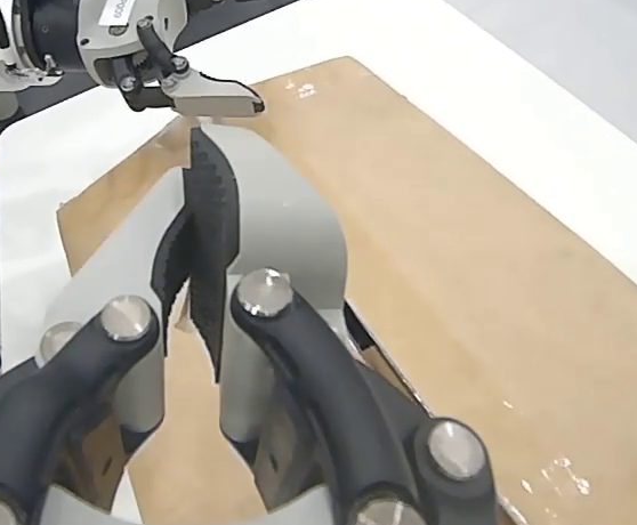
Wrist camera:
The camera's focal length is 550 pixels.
Prompt: Can you see whether the spot at pixel (x=481, y=106) or the spot at pixel (x=630, y=95) is farther from the camera?
Response: The spot at pixel (x=630, y=95).

Prompt: Please report the distance between the lens and the spot at pixel (x=526, y=7). Roughly is fine. Spell it out.
Response: One hundred fifty-six centimetres.

Prompt: Relative to the camera, is the spot at pixel (x=403, y=86) nearer than the spot at pixel (x=317, y=412)? True or false?
Response: False.

Prompt: Find which of the spot at pixel (x=441, y=462) and the spot at pixel (x=555, y=96) lies farther from the camera.
Response: The spot at pixel (x=555, y=96).

Prompt: How far is the spot at pixel (x=526, y=7) from the spot at pixel (x=403, y=86)? Roughly is fine. Spell it out.
Response: One hundred nineteen centimetres.

